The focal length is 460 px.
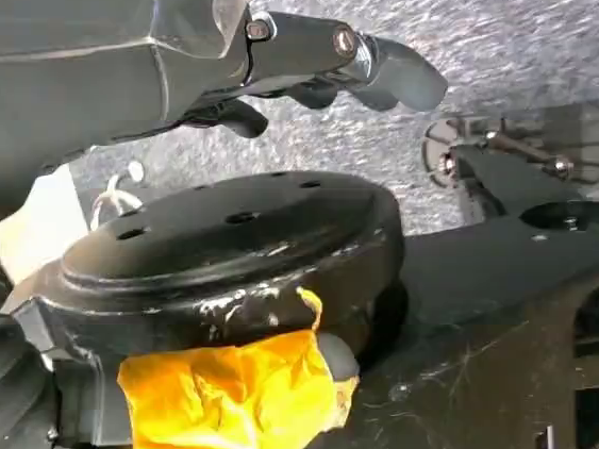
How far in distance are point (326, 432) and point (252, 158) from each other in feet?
1.88

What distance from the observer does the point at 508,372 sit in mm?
133

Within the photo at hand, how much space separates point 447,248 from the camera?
17.9 centimetres

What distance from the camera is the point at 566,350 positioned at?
0.15 m

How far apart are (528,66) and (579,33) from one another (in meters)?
0.05

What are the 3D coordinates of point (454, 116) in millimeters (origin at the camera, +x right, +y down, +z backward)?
(158, -110, -459)

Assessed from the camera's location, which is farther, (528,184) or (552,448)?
(528,184)

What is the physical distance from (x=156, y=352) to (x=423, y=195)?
1.478 ft

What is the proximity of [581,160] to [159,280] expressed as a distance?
414 mm

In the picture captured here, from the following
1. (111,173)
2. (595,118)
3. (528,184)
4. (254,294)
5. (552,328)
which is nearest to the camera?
(254,294)

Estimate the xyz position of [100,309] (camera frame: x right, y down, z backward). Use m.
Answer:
(-0.044, 0.019, -0.103)

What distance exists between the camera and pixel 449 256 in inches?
6.73

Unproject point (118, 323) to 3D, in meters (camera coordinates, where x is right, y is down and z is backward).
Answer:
(-0.039, 0.022, -0.101)

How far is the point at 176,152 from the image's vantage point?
75.2 cm

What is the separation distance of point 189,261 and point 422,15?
1.406ft

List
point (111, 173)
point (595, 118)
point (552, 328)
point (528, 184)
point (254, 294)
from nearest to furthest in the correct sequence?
point (254, 294), point (552, 328), point (528, 184), point (595, 118), point (111, 173)

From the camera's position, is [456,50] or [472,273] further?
[456,50]

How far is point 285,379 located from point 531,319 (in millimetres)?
84

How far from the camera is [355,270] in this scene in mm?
109

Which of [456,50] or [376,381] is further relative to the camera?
[456,50]

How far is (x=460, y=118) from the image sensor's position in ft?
1.49

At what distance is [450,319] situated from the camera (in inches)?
5.08

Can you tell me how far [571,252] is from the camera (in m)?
0.16
